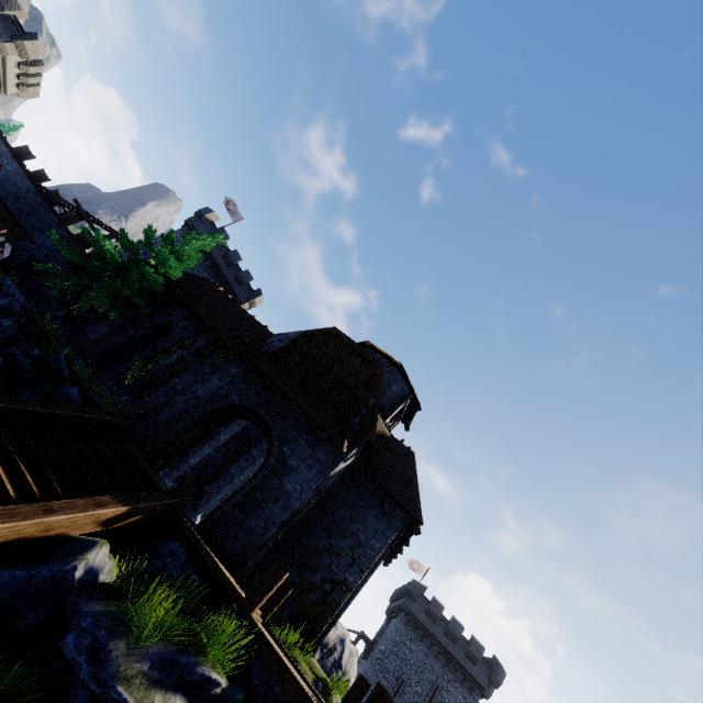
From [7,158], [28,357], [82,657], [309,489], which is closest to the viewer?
[82,657]

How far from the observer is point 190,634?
6.01m

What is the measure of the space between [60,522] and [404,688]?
4303cm

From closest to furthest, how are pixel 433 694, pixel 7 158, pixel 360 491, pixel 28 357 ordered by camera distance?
pixel 28 357
pixel 360 491
pixel 7 158
pixel 433 694

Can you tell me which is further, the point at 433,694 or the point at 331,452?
the point at 433,694

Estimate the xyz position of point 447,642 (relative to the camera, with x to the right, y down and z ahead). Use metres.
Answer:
(10.10, 30.53, 36.94)

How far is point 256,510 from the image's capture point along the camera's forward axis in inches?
432

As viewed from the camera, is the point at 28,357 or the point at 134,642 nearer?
the point at 134,642

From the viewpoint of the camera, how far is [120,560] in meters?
7.28

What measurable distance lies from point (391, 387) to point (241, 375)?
8.24 meters

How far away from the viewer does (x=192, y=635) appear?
6.02 metres

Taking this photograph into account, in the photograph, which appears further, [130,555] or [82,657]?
[130,555]

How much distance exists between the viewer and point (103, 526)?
6848 mm

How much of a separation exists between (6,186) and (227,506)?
1498 inches

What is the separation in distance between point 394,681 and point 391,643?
9.66 feet

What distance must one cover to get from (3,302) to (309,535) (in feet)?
40.4

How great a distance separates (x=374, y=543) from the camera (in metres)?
13.4

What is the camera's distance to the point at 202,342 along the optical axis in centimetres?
1858

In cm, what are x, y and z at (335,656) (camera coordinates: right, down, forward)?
(-77, 1480, 1706)

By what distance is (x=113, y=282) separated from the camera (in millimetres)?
17516

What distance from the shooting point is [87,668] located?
15.3 ft

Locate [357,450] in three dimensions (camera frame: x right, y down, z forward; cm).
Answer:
(22, 367, 1298)

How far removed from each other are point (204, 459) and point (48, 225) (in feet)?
95.1
